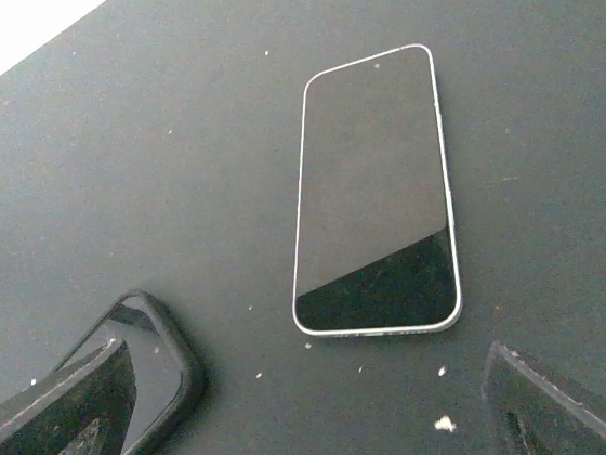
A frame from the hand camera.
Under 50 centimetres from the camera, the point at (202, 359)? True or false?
True.
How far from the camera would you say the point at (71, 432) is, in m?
Roughly 0.074 metres.
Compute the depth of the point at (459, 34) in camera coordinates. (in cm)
Roughly 22.4 centimetres.
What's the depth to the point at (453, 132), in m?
Roughly 0.199 metres.
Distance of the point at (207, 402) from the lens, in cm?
Roughly 19.4 centimetres.
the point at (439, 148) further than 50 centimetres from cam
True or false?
False.
